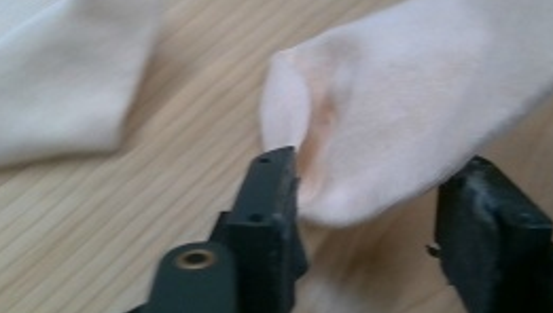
what is distance of the surface at column 162, row 62 to the camera
A. 247 millimetres
B. 170 millimetres
=> B.
Distance, the surface at column 94, row 85 to the surface at column 85, row 290?
A. 37 millimetres
B. 61 millimetres
=> B.
For this photo, is the surface at column 92, row 197 or the surface at column 259, row 284 closer to the camera?
A. the surface at column 259, row 284
B. the surface at column 92, row 197
=> A.
Calculate the distance from the surface at column 162, row 62 to the surface at column 9, row 242.
A. 274 millimetres
B. 40 millimetres
C. 144 millimetres
D. 76 millimetres
=> D.
From where this photo was taken, how far away is the surface at column 306, row 39?
A. 381 millimetres
B. 256 millimetres
C. 172 millimetres
=> C.
